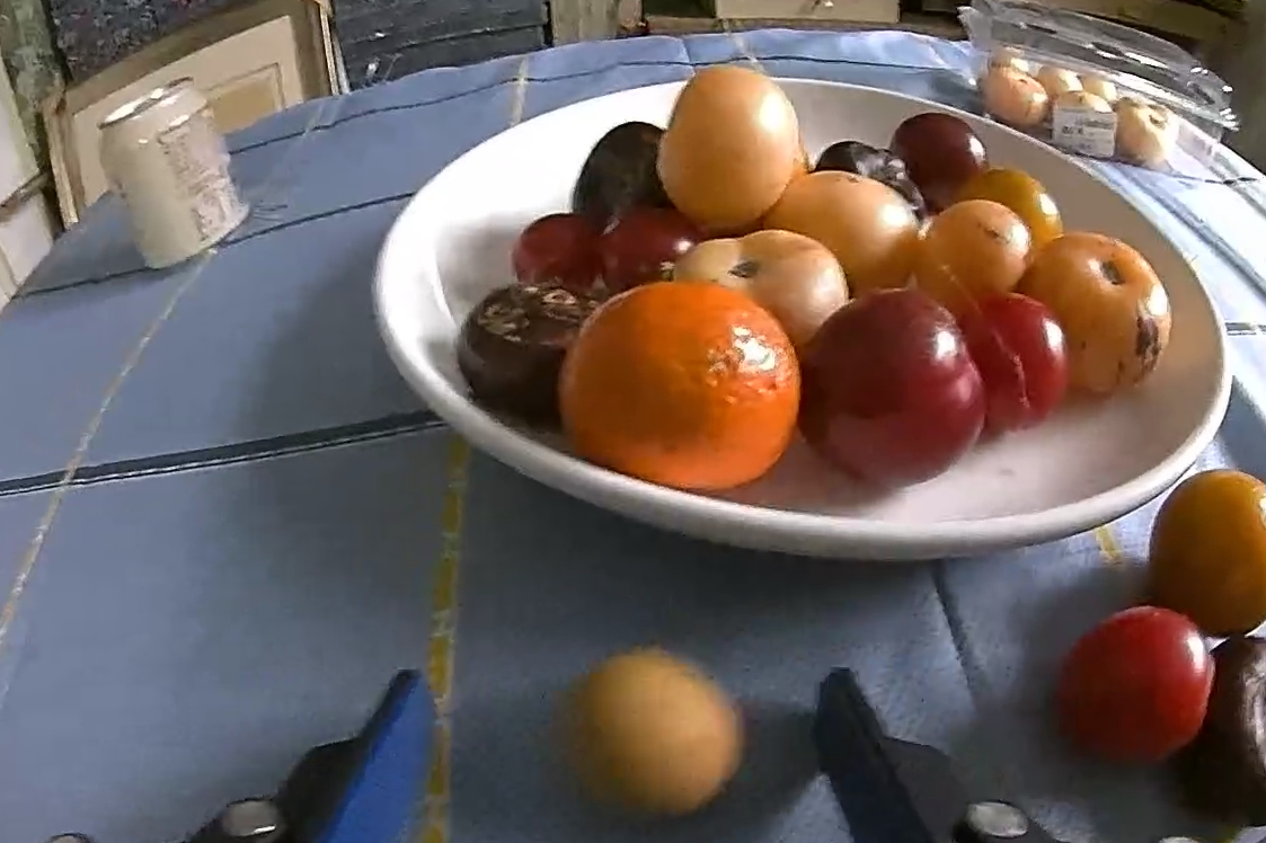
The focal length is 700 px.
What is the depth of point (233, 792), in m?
0.119
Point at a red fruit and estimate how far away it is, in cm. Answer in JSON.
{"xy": [1134, 685], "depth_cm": 9.5}
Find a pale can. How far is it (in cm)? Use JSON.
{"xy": [170, 172], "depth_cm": 24.6}
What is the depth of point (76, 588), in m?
0.156
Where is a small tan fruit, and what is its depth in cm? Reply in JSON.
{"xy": [653, 734], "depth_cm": 10.3}
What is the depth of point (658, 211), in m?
0.180
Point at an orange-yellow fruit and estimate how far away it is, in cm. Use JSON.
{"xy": [1222, 550], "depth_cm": 10.2}
